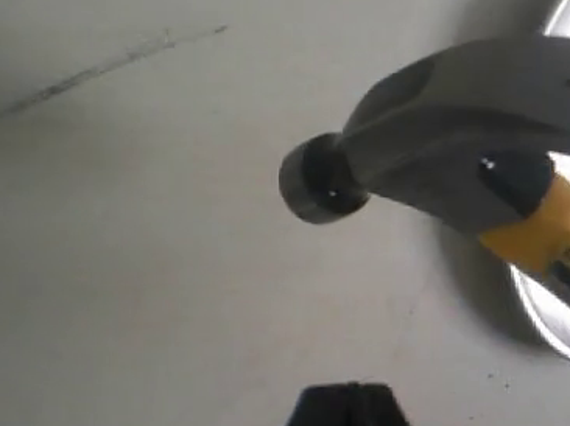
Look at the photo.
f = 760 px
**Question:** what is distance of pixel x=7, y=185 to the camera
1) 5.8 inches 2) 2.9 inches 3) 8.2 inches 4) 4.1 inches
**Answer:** 3) 8.2 inches

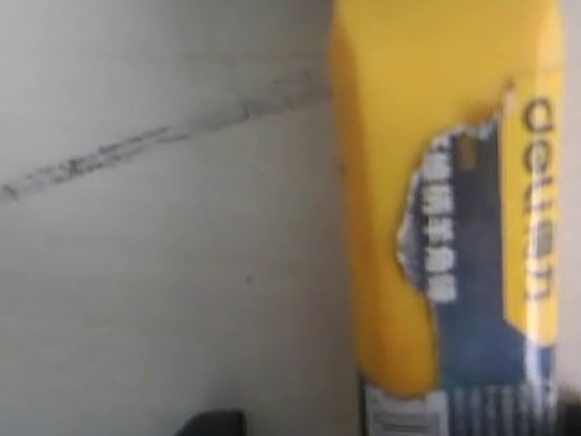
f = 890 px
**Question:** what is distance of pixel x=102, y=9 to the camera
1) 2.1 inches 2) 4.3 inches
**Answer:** 2) 4.3 inches

